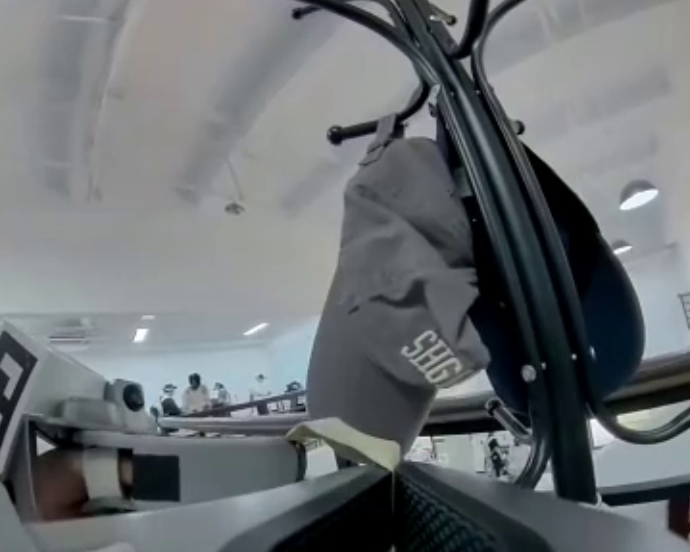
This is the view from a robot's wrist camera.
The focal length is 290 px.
Report the depth value at the coat rack at (x=502, y=185).
19.2cm

distance camera point (x=514, y=106)
282.1cm

From this vantage point, how far off is point (x=625, y=368)?
14.4cm

Is there a grey cap in this image?
yes

